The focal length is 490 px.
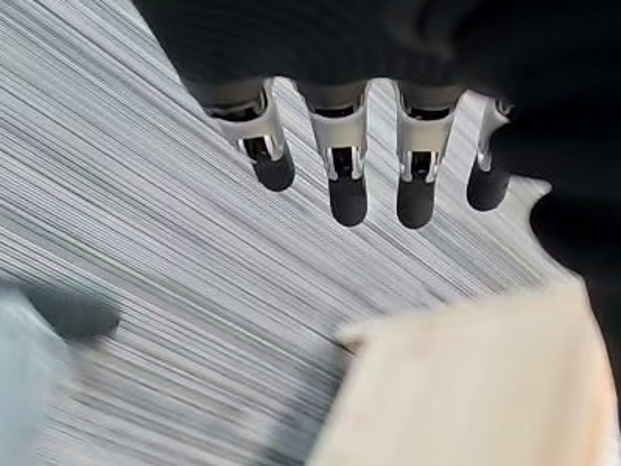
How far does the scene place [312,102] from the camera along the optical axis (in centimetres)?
12.8

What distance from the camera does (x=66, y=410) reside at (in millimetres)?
456

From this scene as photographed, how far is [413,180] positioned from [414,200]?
0.033 ft

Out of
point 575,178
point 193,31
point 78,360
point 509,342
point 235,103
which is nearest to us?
point 575,178

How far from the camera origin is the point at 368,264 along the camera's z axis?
61.5 centimetres

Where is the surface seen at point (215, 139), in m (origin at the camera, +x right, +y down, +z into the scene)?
(-0.100, -0.100, 0.570)

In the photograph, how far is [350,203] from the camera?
180mm

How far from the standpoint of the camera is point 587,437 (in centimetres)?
24.8

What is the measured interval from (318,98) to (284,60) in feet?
0.139

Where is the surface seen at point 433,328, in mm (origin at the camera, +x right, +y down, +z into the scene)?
(109, 85, 419)

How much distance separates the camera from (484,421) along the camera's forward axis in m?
0.310

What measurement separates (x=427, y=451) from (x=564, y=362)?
12.0cm

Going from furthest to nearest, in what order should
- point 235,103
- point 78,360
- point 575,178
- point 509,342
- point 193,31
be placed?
point 78,360 → point 509,342 → point 235,103 → point 193,31 → point 575,178

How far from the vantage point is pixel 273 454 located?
0.521 m

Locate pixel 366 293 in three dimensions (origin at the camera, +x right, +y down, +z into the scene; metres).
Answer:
(0.070, 0.077, 0.607)

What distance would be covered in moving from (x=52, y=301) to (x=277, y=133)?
394 millimetres

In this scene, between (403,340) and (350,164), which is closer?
(350,164)

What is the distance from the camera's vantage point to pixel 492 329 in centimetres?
35.3

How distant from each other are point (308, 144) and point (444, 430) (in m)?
0.378

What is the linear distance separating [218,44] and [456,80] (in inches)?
1.50

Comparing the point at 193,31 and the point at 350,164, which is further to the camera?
the point at 350,164

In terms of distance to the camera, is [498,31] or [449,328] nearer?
[498,31]

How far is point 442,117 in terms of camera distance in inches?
5.35
